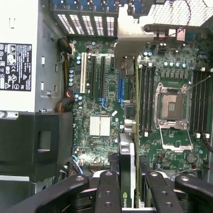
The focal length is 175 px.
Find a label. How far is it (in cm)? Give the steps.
Position in the image: (13, 67)
Opposite edges: (12, 90), (13, 43)
Apparent size = sqrt((13 - 12)^2 + (90 - 43)^2) = 47 px
Physical size ≈ 6.4 cm
Depth = focal length * physical size / apparent size = 175 * 6.4 / 47 = 23.8 cm
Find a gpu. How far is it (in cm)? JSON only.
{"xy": [126, 155], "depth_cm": 13.0}
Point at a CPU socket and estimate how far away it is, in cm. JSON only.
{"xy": [171, 106], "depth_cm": 38.8}
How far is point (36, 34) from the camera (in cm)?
23.6
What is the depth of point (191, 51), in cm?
38.7
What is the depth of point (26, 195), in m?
0.271
